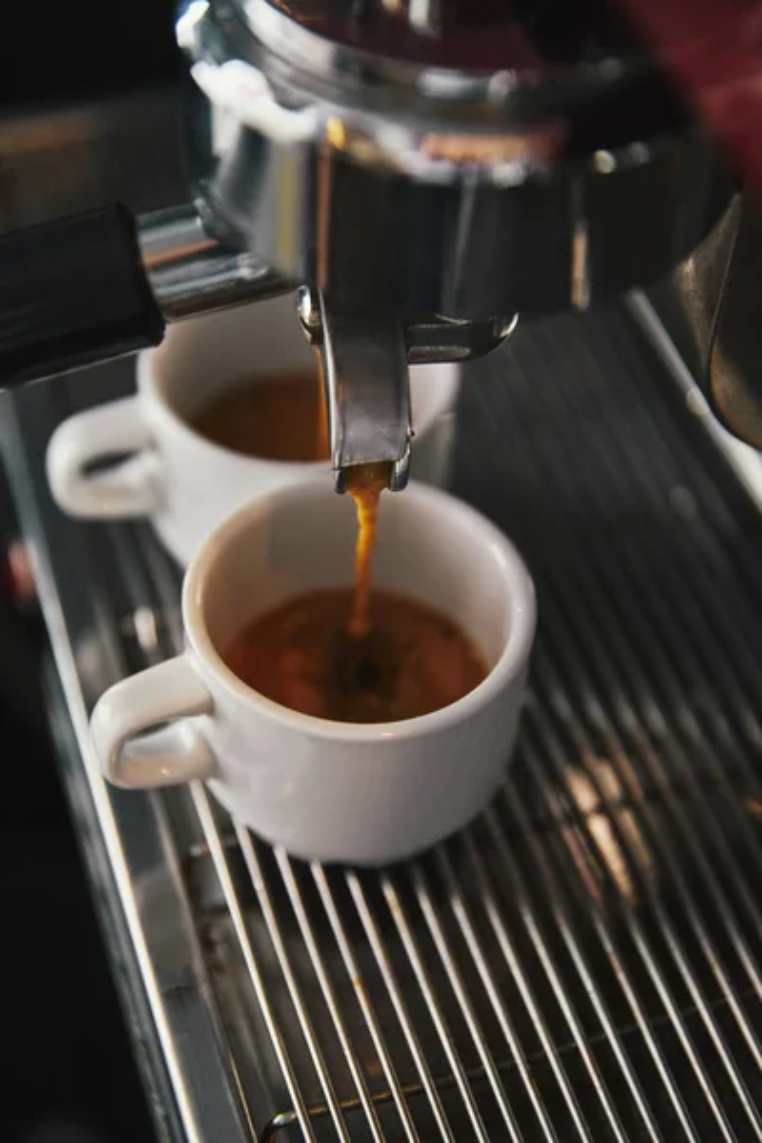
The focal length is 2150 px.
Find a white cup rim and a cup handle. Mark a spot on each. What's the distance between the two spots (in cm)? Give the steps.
White cup rim: at (374, 728), depth: about 37.1 cm
Cup handle: at (151, 711), depth: about 38.0 cm
Offset in the image plane: about 3.9 cm
Depth offset = 38.0 - 37.1 = 0.9 cm
Total distance = sqrt(offset in the image plane^2 + depth offset^2) = sqrt(3.9^2 + 0.9^2) = 4.0 cm
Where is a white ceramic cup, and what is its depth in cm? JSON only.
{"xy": [309, 751], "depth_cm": 37.3}
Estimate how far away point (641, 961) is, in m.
0.396
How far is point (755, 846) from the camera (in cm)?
41.4
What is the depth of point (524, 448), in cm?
48.5
